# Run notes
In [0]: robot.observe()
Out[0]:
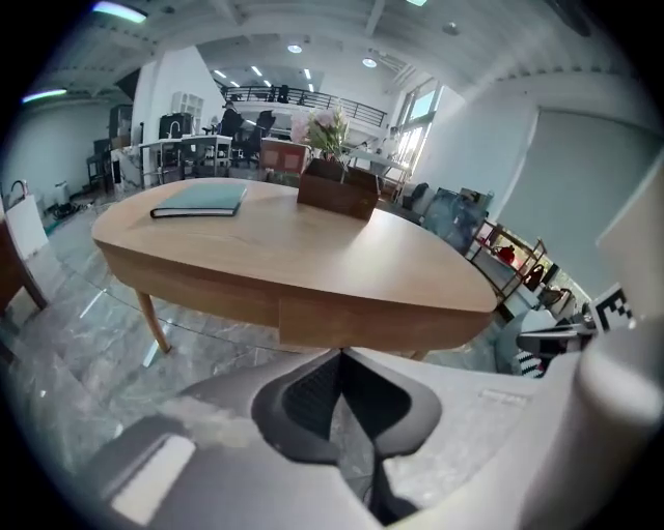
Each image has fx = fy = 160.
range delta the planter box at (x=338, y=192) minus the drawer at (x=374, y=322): 0.16 m
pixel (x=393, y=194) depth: 3.15 m
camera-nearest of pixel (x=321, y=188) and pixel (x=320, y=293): pixel (x=320, y=293)
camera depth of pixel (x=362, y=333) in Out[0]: 0.20 m
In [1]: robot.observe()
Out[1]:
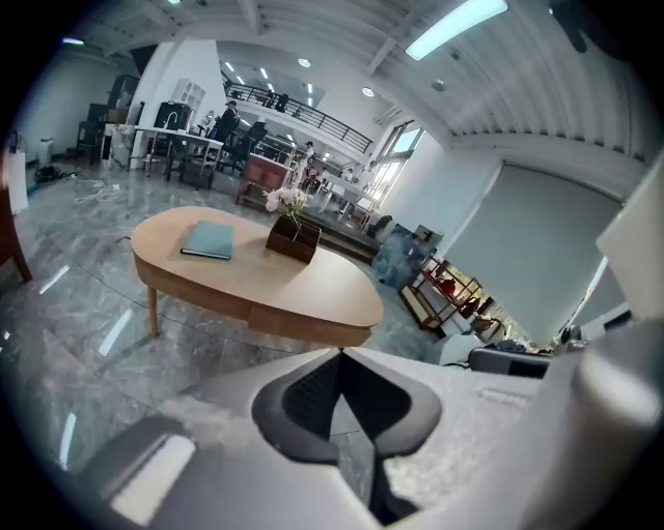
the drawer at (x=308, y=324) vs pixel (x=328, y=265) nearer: the drawer at (x=308, y=324)
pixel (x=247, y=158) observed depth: 2.32 m
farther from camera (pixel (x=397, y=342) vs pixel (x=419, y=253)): pixel (x=419, y=253)
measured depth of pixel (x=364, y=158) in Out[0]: 2.44 m
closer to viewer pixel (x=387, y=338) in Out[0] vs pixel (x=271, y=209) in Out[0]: pixel (x=387, y=338) in Out[0]
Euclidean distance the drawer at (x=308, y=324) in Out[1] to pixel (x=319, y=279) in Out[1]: 0.20 m
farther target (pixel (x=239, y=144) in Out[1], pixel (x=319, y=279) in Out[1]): pixel (x=239, y=144) in Out[1]
